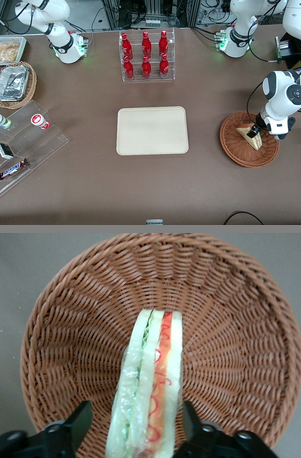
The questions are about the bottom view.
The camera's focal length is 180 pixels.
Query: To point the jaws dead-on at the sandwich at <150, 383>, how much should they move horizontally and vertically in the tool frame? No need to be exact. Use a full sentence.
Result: Aligning the claw with the sandwich at <150, 383> in the tool frame takes 11 mm right and 26 mm up.
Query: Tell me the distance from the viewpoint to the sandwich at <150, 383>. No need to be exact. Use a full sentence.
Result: The estimated depth of the sandwich at <150, 383> from the camera is 147 mm.
